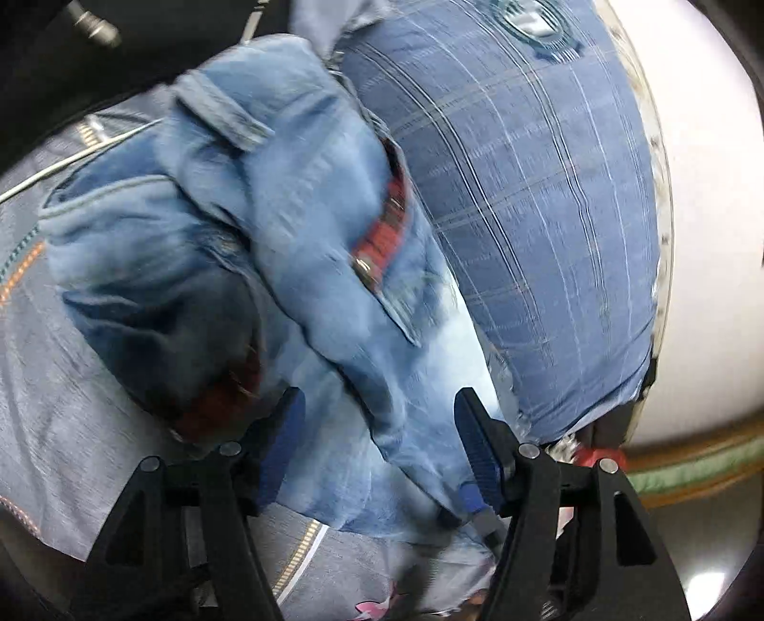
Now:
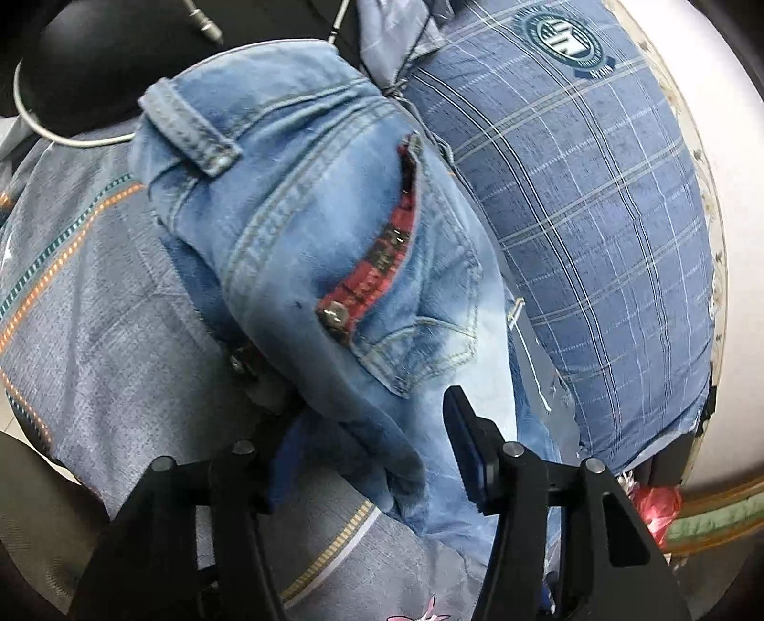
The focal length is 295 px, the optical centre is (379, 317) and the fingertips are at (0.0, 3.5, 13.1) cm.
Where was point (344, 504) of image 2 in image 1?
[293, 527]
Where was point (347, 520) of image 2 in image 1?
[301, 538]
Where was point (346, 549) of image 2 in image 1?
[305, 561]
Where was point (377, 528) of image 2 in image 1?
[328, 538]
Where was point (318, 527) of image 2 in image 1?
[276, 549]
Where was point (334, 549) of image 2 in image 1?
[295, 563]
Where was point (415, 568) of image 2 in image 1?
[370, 563]
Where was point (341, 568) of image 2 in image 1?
[304, 576]
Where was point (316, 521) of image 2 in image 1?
[273, 544]
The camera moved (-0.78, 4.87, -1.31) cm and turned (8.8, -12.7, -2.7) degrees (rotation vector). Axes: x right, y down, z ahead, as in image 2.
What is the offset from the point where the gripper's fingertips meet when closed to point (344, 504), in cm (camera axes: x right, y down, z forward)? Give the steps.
In image 1: (293, 527)
Lens distortion: too large to triangulate
Depth by eye ≈ 16.1 cm
Right of the camera ≈ -2.3 cm
Down from the camera ≈ 12.0 cm
Offset = (right, down, depth) − fingertips = (-2.3, 12.0, 16.1) − (0.0, 3.5, 13.1) = (-2.3, 8.5, 3.0) cm
Between the fingers? no
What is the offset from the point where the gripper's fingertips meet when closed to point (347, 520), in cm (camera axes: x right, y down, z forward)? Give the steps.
In image 1: (301, 538)
Lens distortion: too large to triangulate
Depth by eye ≈ 15.9 cm
Right of the camera ≈ -2.1 cm
Down from the camera ≈ 13.3 cm
Offset = (right, down, depth) − fingertips = (-2.1, 13.3, 15.9) − (0.0, 3.5, 13.1) = (-2.1, 9.8, 2.8) cm
Between the fingers? no
